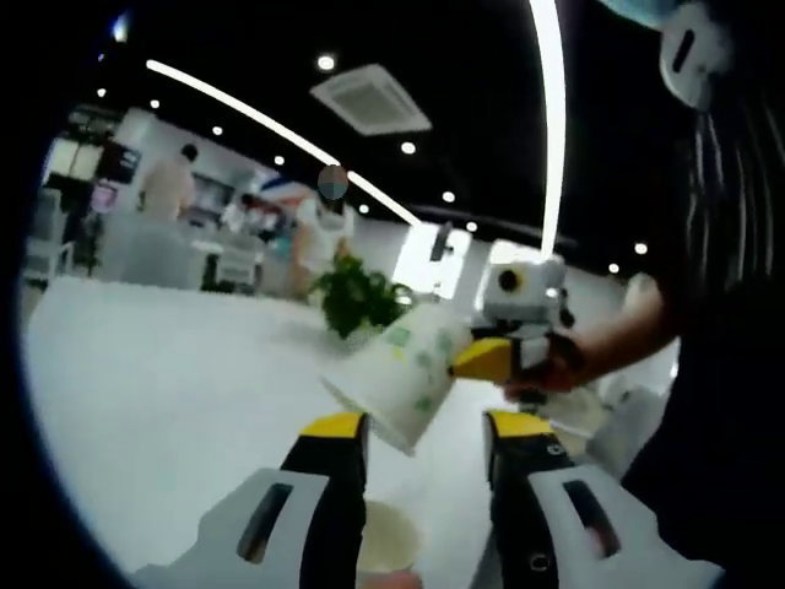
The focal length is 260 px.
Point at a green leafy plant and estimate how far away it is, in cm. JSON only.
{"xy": [361, 297], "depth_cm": 74.2}
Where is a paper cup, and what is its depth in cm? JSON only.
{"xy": [396, 379], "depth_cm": 13.0}
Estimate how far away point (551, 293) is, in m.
0.245
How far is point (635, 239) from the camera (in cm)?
316.7
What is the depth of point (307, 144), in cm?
308.3
